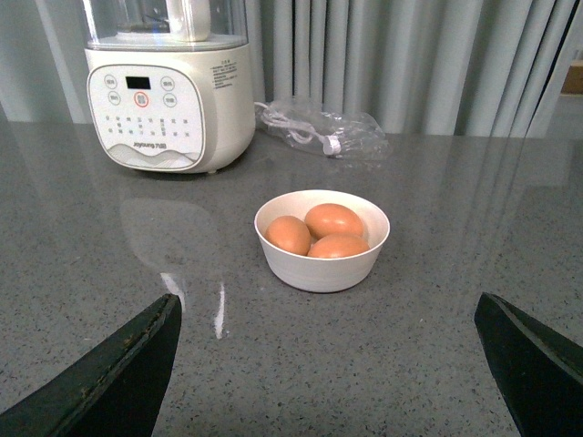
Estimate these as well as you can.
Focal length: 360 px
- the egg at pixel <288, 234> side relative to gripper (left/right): Left
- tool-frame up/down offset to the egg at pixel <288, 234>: Down 9.6 cm
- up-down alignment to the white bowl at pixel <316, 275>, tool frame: Down 11.1 cm
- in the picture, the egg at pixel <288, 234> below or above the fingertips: Above
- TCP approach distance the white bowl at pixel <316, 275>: 15.3 cm
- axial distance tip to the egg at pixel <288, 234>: 19.1 cm
